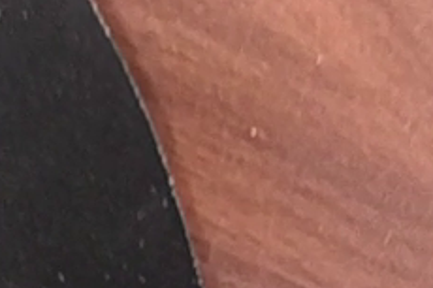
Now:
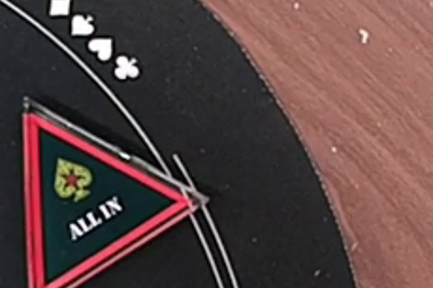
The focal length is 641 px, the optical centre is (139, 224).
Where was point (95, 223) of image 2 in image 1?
out of view
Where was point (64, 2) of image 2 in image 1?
out of view
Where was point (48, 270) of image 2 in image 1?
out of view
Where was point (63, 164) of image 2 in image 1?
out of view
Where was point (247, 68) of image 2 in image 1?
out of view
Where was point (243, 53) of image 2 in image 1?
out of view
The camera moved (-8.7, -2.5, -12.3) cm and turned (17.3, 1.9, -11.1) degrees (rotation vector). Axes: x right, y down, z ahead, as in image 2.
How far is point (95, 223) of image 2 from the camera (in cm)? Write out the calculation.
Match in image 1: out of view, so can't triangulate
Depth: about 20.8 cm
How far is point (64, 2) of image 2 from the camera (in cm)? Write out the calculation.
Match in image 1: out of view, so can't triangulate
Depth: about 21.8 cm
